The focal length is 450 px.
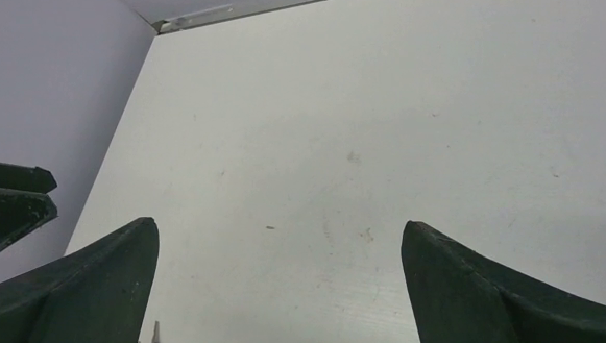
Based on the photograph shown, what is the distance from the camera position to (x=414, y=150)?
0.500 m

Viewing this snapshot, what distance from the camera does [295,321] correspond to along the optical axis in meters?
0.480

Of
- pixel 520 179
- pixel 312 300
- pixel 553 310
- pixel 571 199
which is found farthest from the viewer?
pixel 312 300

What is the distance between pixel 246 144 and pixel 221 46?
0.223 meters

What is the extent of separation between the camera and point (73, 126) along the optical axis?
786 mm

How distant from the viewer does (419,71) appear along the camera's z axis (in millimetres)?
540

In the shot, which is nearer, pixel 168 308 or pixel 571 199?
pixel 571 199

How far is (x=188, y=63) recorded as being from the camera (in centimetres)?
78.2

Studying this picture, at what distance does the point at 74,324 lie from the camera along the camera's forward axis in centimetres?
8.9

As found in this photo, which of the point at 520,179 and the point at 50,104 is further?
the point at 50,104

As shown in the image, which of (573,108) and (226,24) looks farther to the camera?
(226,24)

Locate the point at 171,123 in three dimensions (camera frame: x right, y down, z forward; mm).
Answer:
(-215, -78, 732)

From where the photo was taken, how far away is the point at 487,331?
89mm

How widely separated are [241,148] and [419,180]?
0.260m

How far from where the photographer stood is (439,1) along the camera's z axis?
57.2cm

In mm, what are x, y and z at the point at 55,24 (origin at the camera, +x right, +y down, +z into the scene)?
(-420, -250, 750)

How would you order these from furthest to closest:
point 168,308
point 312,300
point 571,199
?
point 168,308 → point 312,300 → point 571,199

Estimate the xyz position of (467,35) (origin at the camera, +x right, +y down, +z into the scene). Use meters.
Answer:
(0.190, -0.157, 0.529)

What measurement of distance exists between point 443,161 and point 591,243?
15.1cm

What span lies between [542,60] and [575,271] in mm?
219

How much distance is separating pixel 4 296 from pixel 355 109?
19.97 inches

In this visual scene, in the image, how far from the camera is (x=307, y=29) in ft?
2.195

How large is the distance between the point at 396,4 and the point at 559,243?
366mm
